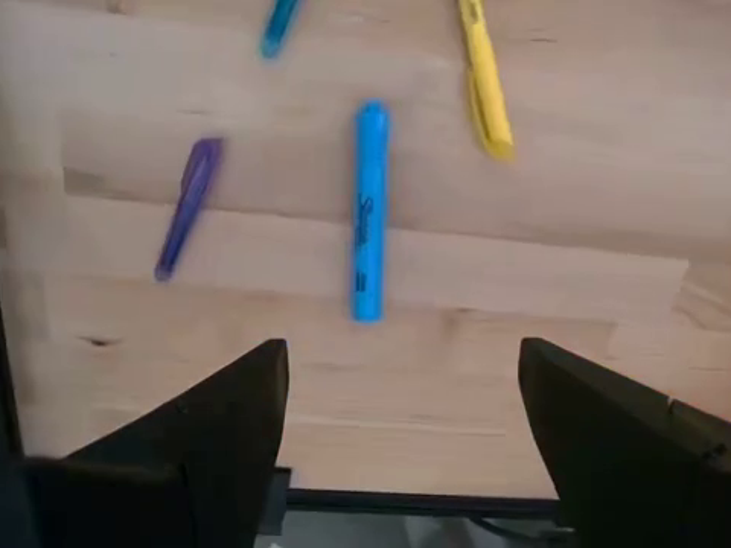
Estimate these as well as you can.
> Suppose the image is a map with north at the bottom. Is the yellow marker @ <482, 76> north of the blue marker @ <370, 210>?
no
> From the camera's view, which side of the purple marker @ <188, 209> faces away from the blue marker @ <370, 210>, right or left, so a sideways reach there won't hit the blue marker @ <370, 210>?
left
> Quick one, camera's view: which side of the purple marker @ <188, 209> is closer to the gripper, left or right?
right
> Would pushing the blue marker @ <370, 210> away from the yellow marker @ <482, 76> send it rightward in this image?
no
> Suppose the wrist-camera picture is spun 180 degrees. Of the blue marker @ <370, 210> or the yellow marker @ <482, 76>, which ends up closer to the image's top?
the blue marker
